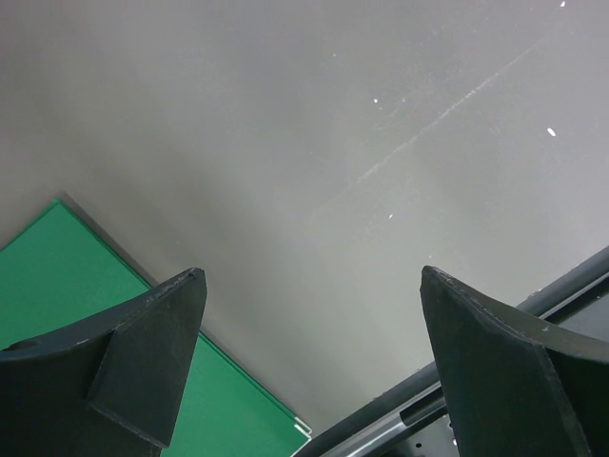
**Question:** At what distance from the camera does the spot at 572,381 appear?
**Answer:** 6.1 cm from the camera.

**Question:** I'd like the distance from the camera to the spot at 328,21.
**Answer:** It's 26.8 cm away.

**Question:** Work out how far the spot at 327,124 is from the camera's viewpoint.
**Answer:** Depth: 28.9 cm.

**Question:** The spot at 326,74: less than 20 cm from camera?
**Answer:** no

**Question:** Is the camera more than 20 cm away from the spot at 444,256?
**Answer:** yes

